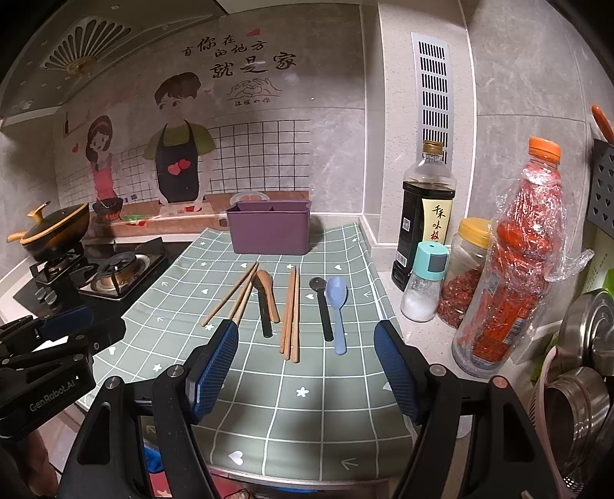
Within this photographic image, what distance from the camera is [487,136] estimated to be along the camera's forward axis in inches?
11.60

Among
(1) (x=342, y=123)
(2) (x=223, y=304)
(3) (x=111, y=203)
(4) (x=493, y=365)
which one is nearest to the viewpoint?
(4) (x=493, y=365)

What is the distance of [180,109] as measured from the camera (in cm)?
50.7

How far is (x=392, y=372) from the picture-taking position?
87 mm

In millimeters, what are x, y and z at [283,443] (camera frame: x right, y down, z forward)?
(-22, 173, 173)

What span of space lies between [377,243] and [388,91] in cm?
30.0

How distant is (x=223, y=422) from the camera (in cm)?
19.2

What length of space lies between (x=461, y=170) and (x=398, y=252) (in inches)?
8.54

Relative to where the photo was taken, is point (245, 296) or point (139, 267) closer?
point (245, 296)

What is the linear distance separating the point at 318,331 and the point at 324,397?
0.359 ft

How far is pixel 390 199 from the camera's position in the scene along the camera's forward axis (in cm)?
41.8

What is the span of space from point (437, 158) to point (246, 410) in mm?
433

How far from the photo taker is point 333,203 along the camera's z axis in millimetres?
628

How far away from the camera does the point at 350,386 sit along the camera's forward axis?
241mm

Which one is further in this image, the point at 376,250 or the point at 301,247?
the point at 301,247

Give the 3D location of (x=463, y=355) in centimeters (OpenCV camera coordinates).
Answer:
(20.1, 12.1, 23.7)

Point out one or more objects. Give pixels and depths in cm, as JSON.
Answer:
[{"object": "soy sauce bottle", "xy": [424, 219], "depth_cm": 33.4}, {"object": "holder", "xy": [269, 232], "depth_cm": 51.7}]

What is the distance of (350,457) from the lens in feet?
0.506
